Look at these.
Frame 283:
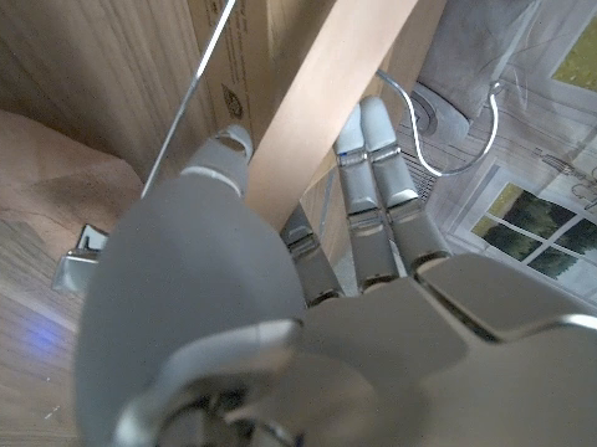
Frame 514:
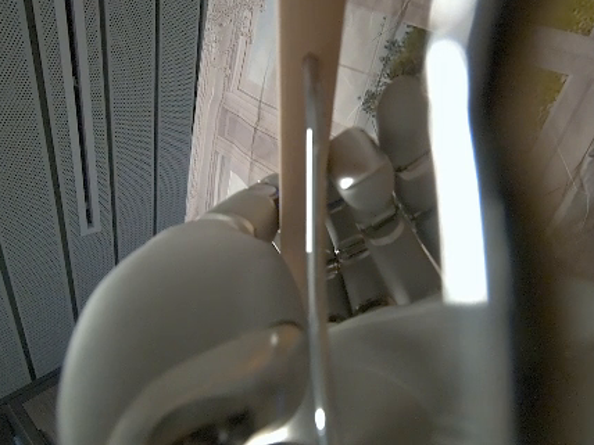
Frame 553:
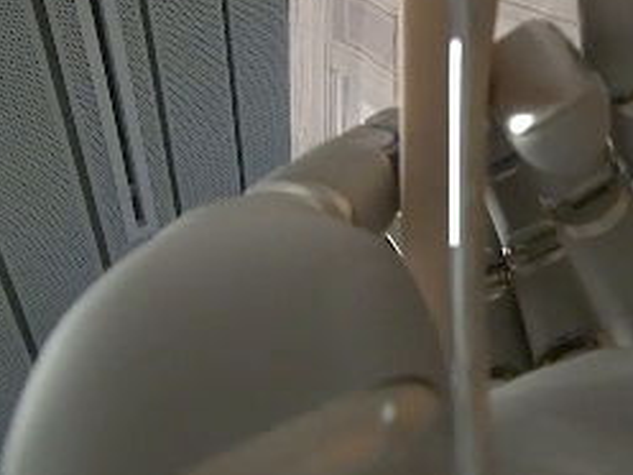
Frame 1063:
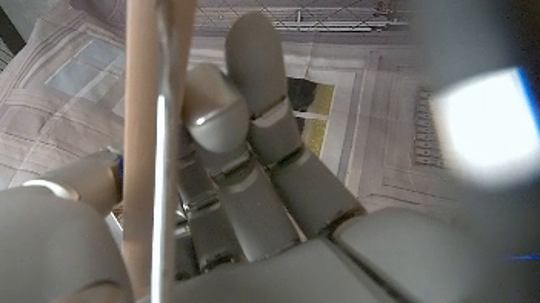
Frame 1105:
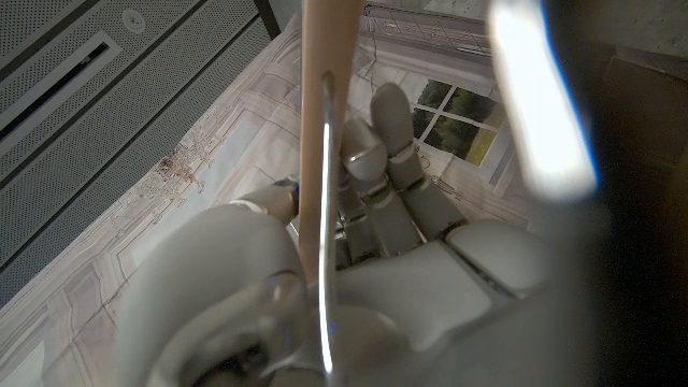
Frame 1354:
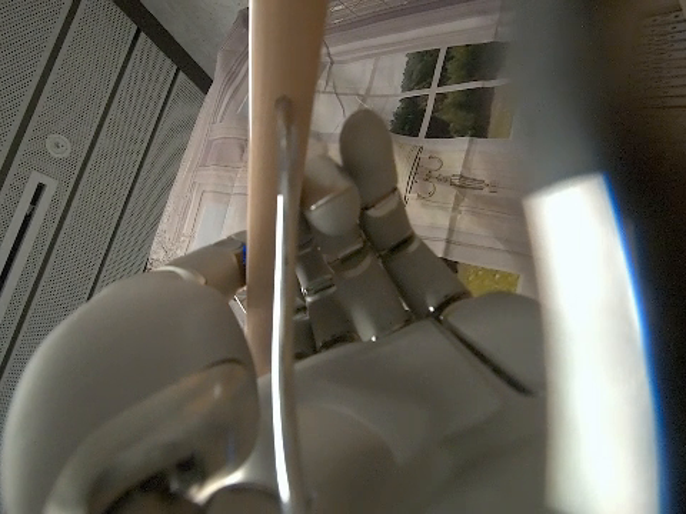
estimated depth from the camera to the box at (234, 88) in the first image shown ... 17.8 centimetres
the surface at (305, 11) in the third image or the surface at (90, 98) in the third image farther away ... the surface at (90, 98) in the third image
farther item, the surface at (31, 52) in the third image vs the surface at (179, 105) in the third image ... the surface at (179, 105) in the third image
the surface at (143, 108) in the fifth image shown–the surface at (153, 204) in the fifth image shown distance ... 86.7 centimetres
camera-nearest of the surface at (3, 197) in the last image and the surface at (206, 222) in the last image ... the surface at (206, 222) in the last image
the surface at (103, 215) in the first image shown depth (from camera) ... 17.8 centimetres
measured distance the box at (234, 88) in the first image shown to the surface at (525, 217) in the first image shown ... 66.0 centimetres
